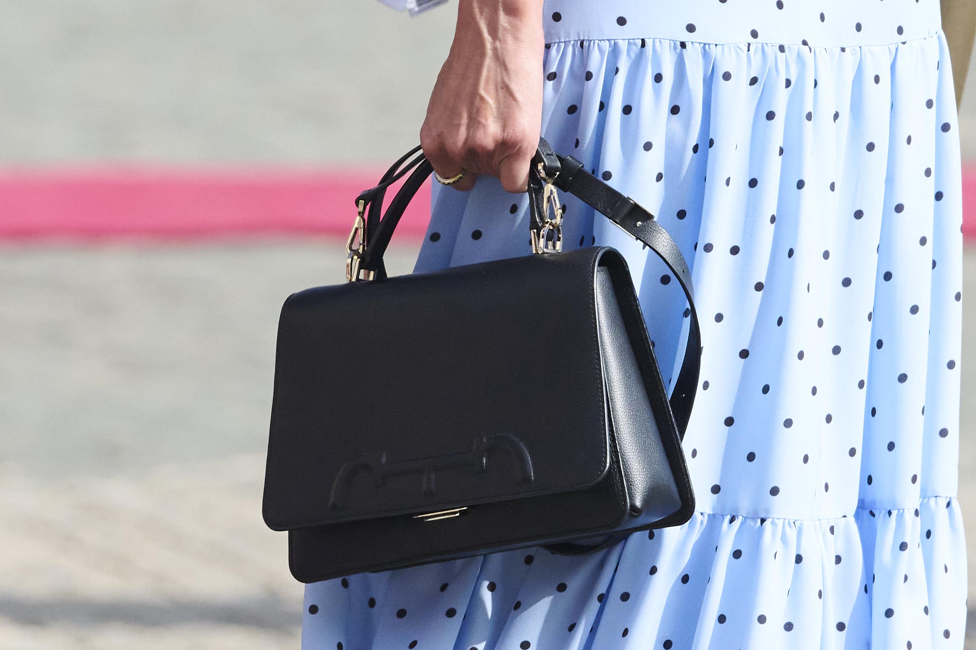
As seen in the photo, which lies farther from the camera: point [942, 420] or point [622, 402]?
point [942, 420]
Quick one: depth of the black leather handbag at [478, 397]? Give it in feet. Leave out the unit.
4.1
How far off is point [541, 373] from whoever took this picture? Give it in feet. Leave out the unit.
4.1
